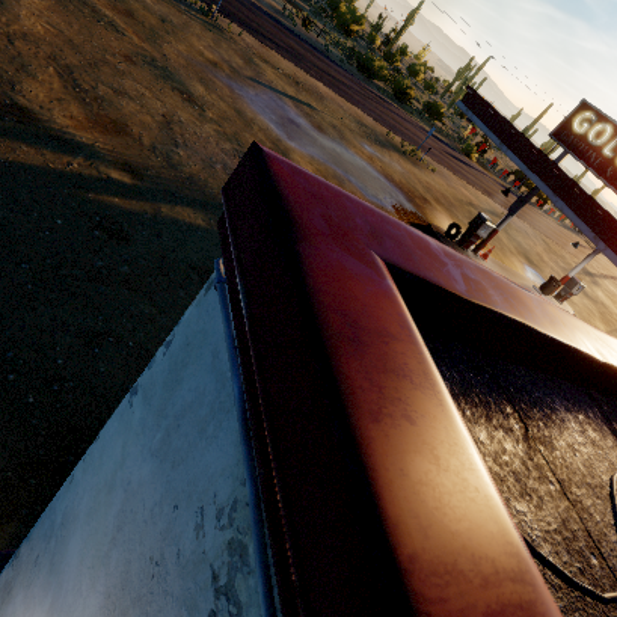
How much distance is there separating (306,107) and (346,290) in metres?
20.1

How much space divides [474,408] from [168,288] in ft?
22.4

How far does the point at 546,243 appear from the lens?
33.6m

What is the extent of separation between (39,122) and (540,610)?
10065 mm

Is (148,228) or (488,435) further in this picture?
(148,228)

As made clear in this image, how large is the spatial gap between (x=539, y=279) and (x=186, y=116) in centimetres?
2037

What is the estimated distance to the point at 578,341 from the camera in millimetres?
2003

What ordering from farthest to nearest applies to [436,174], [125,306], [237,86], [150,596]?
[436,174], [237,86], [125,306], [150,596]

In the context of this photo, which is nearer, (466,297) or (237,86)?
(466,297)

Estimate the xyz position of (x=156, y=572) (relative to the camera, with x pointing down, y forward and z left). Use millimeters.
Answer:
(643, 1273, 360)

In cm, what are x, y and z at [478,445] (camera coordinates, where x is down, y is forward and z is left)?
(36, 123, -45)

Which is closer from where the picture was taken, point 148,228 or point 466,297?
point 466,297

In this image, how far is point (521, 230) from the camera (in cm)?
3074

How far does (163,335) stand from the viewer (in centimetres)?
696

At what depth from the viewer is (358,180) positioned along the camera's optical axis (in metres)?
17.1

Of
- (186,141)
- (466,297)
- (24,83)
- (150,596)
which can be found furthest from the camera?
(186,141)

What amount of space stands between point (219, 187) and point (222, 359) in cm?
997

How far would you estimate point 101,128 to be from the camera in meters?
9.79

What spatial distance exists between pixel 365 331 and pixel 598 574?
876 millimetres

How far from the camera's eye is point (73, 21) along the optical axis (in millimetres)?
12317

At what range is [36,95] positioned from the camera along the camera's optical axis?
30.4 feet

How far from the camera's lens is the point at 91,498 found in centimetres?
182

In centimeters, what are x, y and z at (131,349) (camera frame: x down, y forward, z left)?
(50, 651, 217)
